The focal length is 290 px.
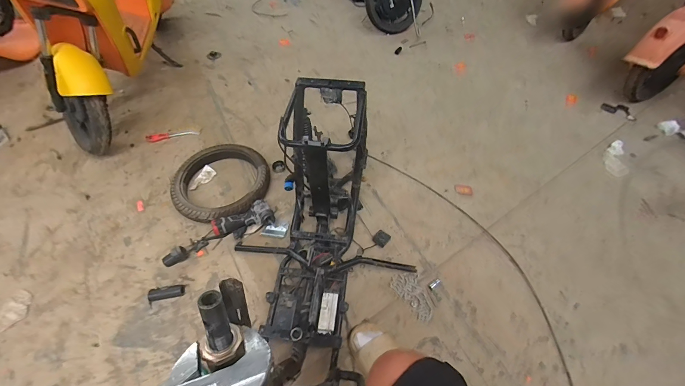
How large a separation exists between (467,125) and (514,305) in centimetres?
81.2

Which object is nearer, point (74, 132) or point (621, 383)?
point (621, 383)

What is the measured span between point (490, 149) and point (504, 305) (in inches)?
27.18

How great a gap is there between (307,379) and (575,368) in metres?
0.744

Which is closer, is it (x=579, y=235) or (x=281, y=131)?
(x=281, y=131)

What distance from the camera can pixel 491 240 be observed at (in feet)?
3.426

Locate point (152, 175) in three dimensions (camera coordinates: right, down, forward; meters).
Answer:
(-0.786, -0.072, 1.216)

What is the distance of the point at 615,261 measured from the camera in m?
1.023

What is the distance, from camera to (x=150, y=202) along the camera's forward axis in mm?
1137

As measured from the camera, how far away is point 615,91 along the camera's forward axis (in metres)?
1.403

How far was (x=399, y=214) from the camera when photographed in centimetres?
110.0

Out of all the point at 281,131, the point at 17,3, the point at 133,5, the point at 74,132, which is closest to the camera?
the point at 281,131

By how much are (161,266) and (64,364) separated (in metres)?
0.335

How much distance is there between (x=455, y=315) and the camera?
2.935 ft

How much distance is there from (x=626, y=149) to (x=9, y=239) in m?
2.475

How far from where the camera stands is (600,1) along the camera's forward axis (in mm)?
1540

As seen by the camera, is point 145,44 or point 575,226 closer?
point 575,226

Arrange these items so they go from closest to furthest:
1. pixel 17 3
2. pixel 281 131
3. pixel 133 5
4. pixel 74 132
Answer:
1. pixel 281 131
2. pixel 17 3
3. pixel 74 132
4. pixel 133 5

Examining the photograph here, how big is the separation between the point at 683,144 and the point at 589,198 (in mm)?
650

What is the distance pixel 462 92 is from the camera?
1.558 m

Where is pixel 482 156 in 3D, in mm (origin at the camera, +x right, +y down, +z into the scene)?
(608, -157, 1284)

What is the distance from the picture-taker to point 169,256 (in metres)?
0.953

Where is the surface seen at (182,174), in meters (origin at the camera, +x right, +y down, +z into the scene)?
(-0.619, -0.073, 1.136)
